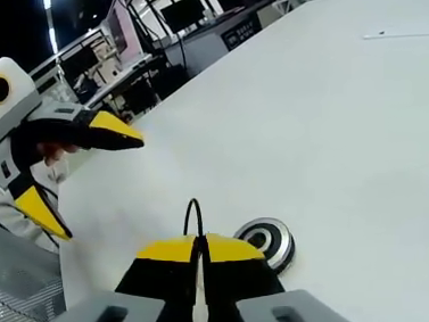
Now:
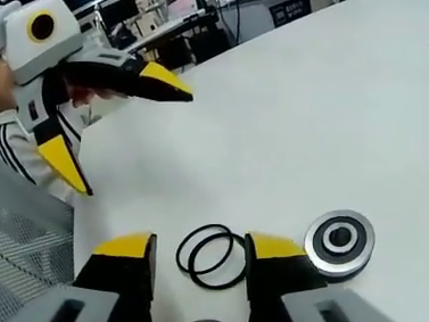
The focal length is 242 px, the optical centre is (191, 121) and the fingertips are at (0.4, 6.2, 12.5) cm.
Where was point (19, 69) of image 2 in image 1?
out of view
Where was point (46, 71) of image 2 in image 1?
[11, 131]
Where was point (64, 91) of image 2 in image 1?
[35, 150]
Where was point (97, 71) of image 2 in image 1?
[55, 126]
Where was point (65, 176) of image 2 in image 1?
[45, 226]
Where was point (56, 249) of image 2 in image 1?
[55, 298]
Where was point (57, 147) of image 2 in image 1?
[33, 199]
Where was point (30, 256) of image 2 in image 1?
[34, 310]
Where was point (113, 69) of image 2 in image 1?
[67, 124]
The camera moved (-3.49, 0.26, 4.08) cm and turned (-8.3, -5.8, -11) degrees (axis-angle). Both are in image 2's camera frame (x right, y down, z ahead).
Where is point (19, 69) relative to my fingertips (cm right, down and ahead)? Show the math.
Same point in image 1: out of view, so can't triangulate
Depth ≈ 17.0 cm
Right of the camera ≈ -15.1 cm
Down from the camera ≈ -4.6 cm
From the fingertips = (right, down, depth) - fingertips = (-15.1, -4.6, 17.0) - (0.4, 6.2, 12.5) = (-15.5, -10.8, 4.5) cm
Would the fingertips close on that exact spot? no
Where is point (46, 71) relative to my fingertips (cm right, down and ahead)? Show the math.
Same point in image 1: (11, 131)
Lens distortion: too large to triangulate
Depth ≈ 19.6 cm
Right of the camera ≈ -13.8 cm
Down from the camera ≈ -4.8 cm
From the fingertips = (right, down, depth) - fingertips = (-13.8, -4.8, 19.6) - (0.4, 6.2, 12.5) = (-14.2, -11.0, 7.1) cm
Would the fingertips close on that exact spot? no
